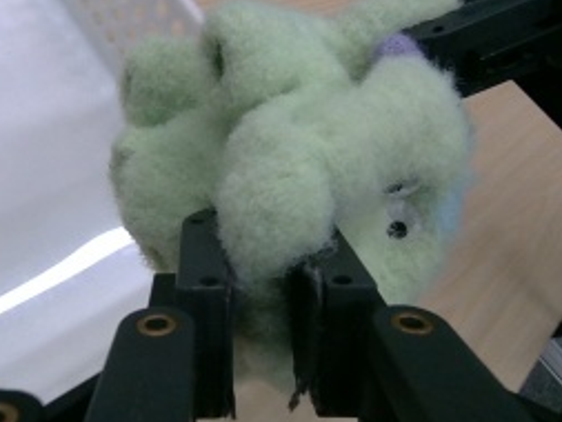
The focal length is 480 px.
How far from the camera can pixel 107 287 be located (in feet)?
0.751

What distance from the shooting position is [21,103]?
0.255 m

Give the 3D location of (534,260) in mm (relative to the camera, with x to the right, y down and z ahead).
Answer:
(193, 39, 400)

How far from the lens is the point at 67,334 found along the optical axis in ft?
0.686

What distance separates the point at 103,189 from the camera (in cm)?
25.4

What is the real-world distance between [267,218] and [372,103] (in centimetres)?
3.1

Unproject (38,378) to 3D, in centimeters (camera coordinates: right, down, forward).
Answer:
(-10.4, 7.2, 19.4)

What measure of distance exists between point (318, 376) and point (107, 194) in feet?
0.679

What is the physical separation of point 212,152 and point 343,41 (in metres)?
0.048

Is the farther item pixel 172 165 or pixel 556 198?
pixel 556 198

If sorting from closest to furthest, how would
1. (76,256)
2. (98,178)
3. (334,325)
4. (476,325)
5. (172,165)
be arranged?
1. (334,325)
2. (172,165)
3. (76,256)
4. (98,178)
5. (476,325)

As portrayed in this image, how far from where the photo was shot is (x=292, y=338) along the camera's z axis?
0.295ft

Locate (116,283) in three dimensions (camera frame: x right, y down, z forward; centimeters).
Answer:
(-8.2, 3.6, 23.2)

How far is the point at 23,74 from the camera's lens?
265 millimetres

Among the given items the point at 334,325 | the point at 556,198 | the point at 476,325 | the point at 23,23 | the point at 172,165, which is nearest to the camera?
the point at 334,325

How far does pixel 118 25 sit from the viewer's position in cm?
27.0

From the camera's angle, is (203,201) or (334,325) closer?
(334,325)

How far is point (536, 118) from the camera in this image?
52.3cm

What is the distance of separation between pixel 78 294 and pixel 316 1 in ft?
1.181

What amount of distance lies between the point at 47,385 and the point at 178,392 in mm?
175

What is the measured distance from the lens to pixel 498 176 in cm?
43.9

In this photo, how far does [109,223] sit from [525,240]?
32.5 centimetres

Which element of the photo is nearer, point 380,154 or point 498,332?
point 380,154
